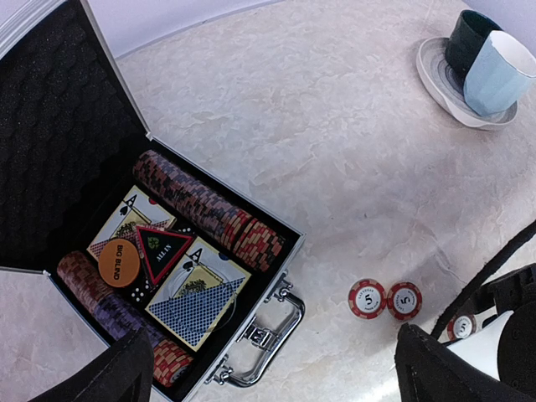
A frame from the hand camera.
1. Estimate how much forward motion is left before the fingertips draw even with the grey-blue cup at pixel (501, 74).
Something like 0.235 meters.
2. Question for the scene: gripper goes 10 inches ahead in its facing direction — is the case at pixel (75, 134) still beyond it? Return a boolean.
false
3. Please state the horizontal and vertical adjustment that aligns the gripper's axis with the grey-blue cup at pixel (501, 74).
Move 0.282 meters right and 0.112 meters up.
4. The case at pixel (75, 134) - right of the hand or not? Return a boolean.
false
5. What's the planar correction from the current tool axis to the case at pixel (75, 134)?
Shift 0.170 meters left and 0.044 meters up.
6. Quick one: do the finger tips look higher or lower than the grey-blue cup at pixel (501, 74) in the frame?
The finger tips are lower in the frame.
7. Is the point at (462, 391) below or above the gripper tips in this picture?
In the picture, the point at (462, 391) is below the gripper tips.
